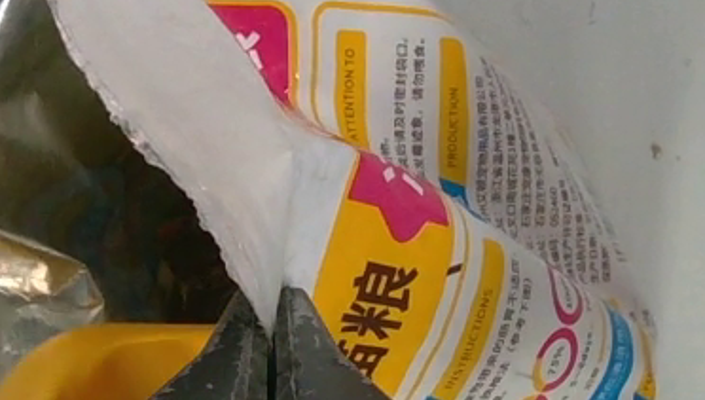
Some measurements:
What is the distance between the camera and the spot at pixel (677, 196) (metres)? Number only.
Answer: 0.44
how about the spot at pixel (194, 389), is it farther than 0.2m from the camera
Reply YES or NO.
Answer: NO
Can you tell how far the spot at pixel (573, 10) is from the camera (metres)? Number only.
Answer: 0.48
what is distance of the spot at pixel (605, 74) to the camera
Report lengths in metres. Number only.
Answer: 0.47
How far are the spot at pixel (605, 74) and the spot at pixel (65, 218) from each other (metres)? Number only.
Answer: 0.36
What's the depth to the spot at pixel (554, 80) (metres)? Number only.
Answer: 0.47
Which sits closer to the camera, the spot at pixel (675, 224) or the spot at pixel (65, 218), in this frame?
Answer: spot at pixel (65, 218)
